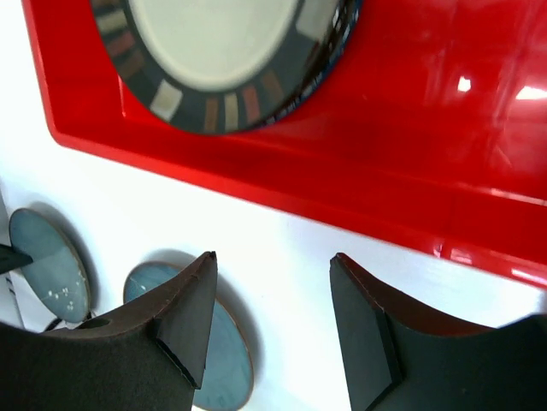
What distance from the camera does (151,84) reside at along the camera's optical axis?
10.60 inches

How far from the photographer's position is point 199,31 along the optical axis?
9.43 inches

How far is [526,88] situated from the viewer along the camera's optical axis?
0.634 feet

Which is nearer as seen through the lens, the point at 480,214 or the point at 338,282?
the point at 338,282

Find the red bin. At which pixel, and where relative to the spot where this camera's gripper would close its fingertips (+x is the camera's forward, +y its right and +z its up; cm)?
[410, 154], offset (8.8, 9.5, 6.0)

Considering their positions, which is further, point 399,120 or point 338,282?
point 399,120

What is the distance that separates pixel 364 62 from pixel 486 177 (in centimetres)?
11.3

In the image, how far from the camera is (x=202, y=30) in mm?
238

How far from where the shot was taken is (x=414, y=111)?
0.745 ft

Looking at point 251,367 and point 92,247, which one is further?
point 92,247

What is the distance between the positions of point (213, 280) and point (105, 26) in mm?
253

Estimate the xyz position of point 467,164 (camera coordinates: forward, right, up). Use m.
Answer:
(0.221, 0.124, 0.030)

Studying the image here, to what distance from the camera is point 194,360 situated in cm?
10.5

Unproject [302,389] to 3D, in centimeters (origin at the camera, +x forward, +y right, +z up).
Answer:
(37.6, 2.5, -20.2)

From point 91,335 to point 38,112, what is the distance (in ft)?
1.740

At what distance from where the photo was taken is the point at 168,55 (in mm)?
257

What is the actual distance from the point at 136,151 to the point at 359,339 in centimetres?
24.6

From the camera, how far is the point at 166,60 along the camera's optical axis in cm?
25.9
